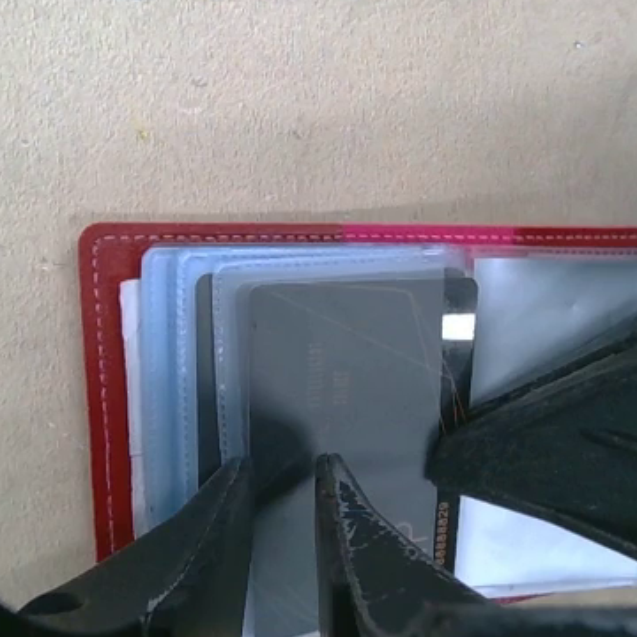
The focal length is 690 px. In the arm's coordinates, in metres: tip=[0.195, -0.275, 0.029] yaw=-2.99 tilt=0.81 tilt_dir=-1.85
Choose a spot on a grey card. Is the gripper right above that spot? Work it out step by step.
Grey card: at (338, 365)
Spot straight below the gripper: (272, 463)
Offset right in the image ≈ 0.015 m
Offset up in the image ≈ 0.022 m
Image right, in the arm's axes = (cos(yaw), sin(yaw)) = (cos(-2.99), sin(-2.99)) = (-0.989, -0.151)
Image up, in the arm's axes = (-sin(yaw), cos(yaw)) = (0.151, -0.989)
Move = offset right × image right + offset up × image up = 0.015 × (-0.989, -0.151) + 0.022 × (0.151, -0.989) = (-0.012, -0.024) m
Goal = tip + move = (0.195, -0.275) + (-0.012, -0.024) = (0.183, -0.299) m
Length of the move = √((-0.012)² + (-0.024)²) = 0.027 m
Lined up (within 0.02 m)? 0.027 ≥ 0.02, so no
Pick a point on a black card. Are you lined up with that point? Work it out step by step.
Black card: at (459, 299)
Spot straight below the gripper: (272, 463)
Offset right in the image ≈ 0.045 m
Offset up in the image ≈ 0.036 m
Image right, in the arm's axes = (cos(yaw), sin(yaw)) = (cos(-2.99), sin(-2.99)) = (-0.989, -0.151)
Image up, in the arm's axes = (-sin(yaw), cos(yaw)) = (0.151, -0.989)
Move = offset right × image right + offset up × image up = 0.045 × (-0.989, -0.151) + 0.036 × (0.151, -0.989) = (-0.039, -0.042) m
Goal = tip + move = (0.195, -0.275) + (-0.039, -0.042) = (0.156, -0.317) m
Length of the move = √((-0.039)² + (-0.042)²) = 0.057 m
Lined up (within 0.02 m)? 0.057 ≥ 0.02, so no
